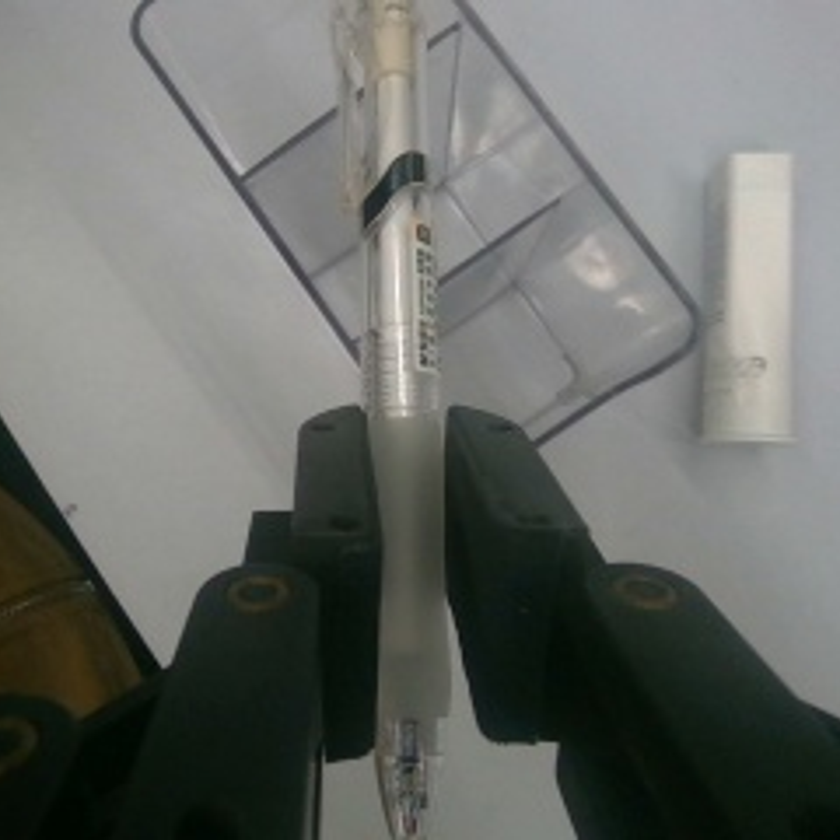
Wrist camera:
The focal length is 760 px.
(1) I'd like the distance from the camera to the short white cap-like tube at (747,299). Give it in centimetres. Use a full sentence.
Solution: The short white cap-like tube at (747,299) sits 22.4 centimetres from the camera.
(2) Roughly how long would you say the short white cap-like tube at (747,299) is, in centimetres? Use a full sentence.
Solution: The actual length of the short white cap-like tube at (747,299) is close to 8.8 centimetres.
